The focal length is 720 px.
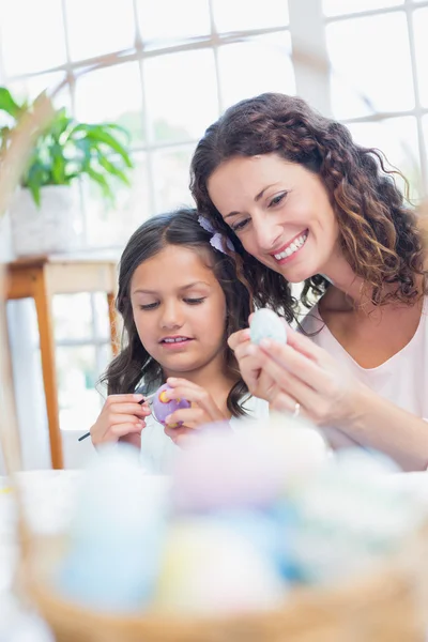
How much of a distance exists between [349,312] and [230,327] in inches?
13.3

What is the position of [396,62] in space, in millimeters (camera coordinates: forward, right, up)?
(2334, 592, 838)

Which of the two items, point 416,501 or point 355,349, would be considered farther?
point 355,349

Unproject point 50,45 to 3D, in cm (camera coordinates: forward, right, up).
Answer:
(288, -65, 110)

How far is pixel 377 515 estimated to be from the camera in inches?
14.9

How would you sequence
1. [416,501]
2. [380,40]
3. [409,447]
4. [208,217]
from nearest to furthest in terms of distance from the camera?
[416,501], [409,447], [208,217], [380,40]

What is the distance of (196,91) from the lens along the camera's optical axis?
8.61ft

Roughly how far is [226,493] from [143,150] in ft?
8.13

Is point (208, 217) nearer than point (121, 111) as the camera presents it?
Yes

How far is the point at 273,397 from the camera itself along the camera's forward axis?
31.5 inches

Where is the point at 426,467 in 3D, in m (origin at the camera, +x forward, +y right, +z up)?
(1.02, 0.30, -0.21)

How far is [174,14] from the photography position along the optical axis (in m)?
2.67

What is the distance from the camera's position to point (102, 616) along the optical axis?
0.33 metres

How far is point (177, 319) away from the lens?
3.76ft

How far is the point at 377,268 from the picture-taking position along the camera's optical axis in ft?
4.12

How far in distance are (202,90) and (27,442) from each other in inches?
61.2

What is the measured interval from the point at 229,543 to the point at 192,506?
65mm

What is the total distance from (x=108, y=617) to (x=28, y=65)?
9.64 ft

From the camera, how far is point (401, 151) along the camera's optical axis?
27.5 inches

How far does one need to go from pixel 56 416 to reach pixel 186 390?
57.0 inches

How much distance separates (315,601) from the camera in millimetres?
324

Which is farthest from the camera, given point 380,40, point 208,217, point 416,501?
point 380,40

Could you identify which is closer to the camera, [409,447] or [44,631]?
[44,631]
